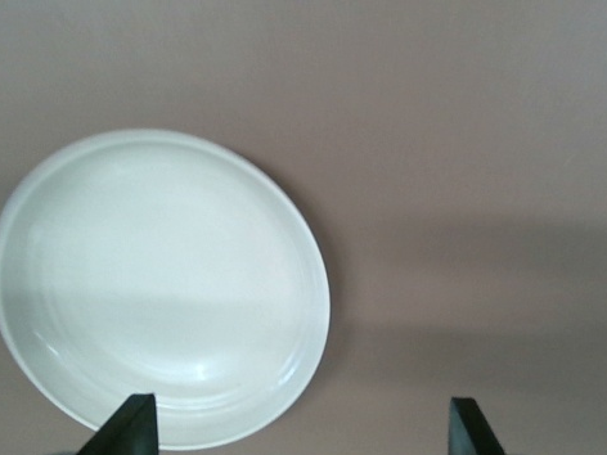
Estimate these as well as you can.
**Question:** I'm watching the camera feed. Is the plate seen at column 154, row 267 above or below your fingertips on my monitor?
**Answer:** above

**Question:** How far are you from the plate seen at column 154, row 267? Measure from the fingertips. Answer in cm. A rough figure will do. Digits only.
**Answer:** 18

